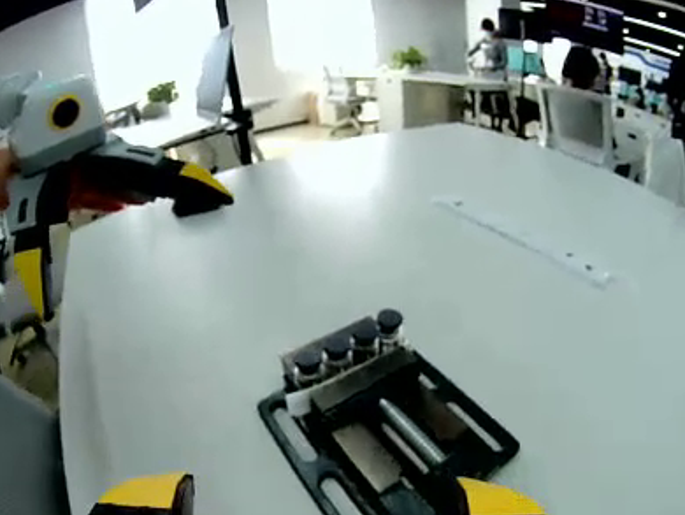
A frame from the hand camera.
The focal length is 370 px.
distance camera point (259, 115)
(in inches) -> 177.5in
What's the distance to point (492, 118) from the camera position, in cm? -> 399.7cm
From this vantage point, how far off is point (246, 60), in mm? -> 4082mm
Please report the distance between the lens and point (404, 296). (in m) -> 0.382m
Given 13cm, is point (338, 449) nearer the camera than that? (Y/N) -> N
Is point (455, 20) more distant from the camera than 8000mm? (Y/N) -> N
